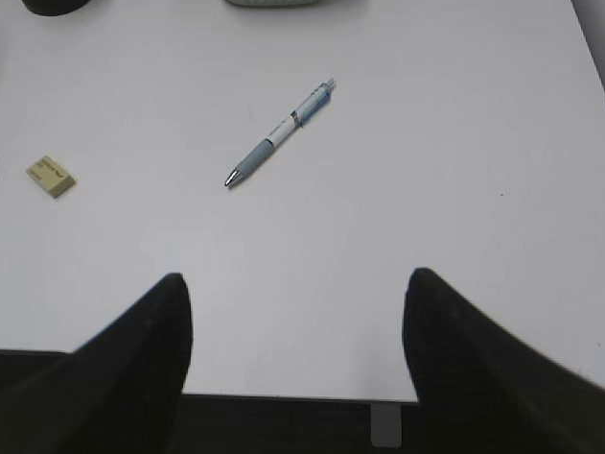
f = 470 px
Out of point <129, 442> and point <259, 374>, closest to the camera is point <129, 442>.
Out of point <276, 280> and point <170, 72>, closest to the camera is point <276, 280>.
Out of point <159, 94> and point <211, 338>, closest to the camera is point <211, 338>.
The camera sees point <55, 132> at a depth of 40.9 cm.
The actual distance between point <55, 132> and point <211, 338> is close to 23.4 cm.
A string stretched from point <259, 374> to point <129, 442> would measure 24.1 cm.
